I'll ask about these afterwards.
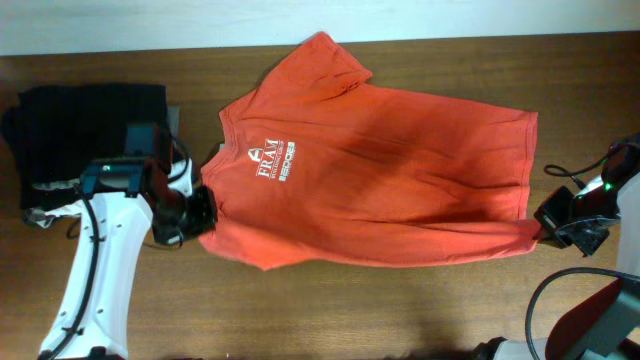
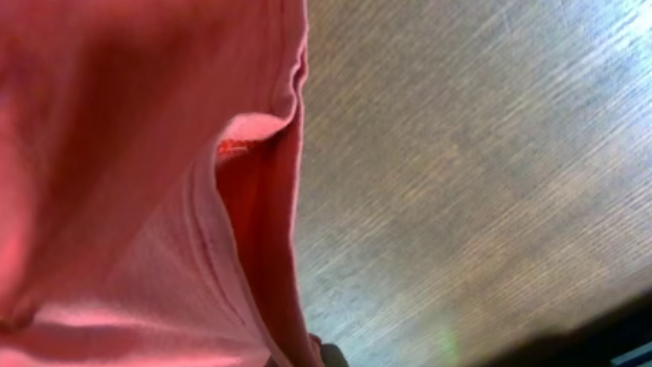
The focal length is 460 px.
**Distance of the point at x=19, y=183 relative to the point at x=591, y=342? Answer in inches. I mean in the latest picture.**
12.3 inches.

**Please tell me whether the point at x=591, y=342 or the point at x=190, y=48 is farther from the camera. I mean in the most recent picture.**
The point at x=591, y=342.

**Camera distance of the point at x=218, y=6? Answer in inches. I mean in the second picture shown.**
6.8 inches.

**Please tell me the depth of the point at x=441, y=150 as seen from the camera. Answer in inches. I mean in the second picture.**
8.1 inches.

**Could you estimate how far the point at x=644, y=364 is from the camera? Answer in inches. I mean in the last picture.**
9.6 inches.

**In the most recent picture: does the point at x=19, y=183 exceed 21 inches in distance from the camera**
No.

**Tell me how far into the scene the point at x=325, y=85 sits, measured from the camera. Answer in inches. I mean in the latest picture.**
7.5 inches.

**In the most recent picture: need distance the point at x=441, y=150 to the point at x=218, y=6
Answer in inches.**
4.3 inches.

